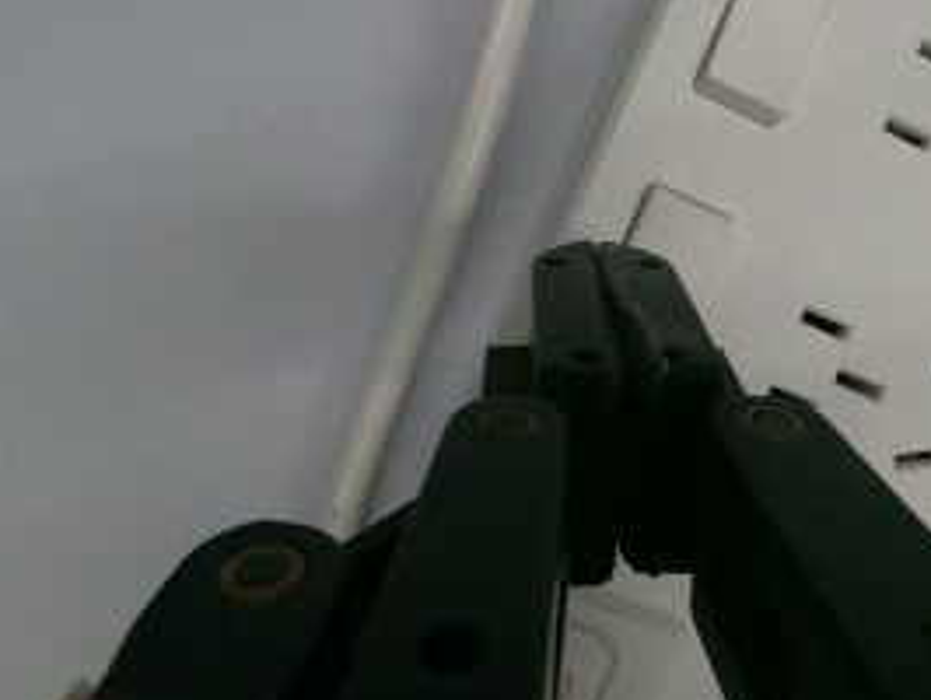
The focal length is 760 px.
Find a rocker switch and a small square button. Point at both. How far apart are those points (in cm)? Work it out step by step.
Rocker switch: at (771, 19), depth ≈ 11.0 cm
Small square button: at (684, 215), depth ≈ 11.1 cm
Offset across the image ≈ 3.1 cm
Depth offset = 11.1 - 11.0 = 0.1 cm
Total distance = √(offset across the image² + depth offset²) = √(3.1² + 0.1²) = 3.1 cm
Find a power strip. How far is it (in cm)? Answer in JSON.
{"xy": [918, 232], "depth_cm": 11.6}
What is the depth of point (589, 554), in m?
0.081
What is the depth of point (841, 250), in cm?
11.5
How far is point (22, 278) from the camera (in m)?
0.124
